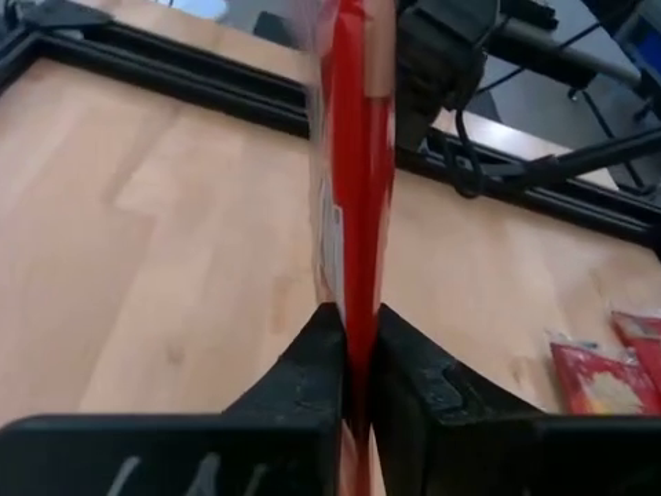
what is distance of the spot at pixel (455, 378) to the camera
Somewhere near 6.9 centimetres.
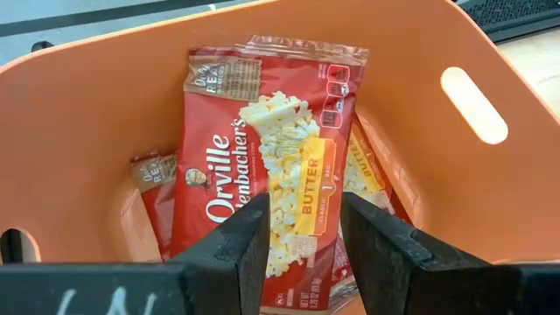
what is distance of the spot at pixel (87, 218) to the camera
Somewhere near 20.1 centimetres.
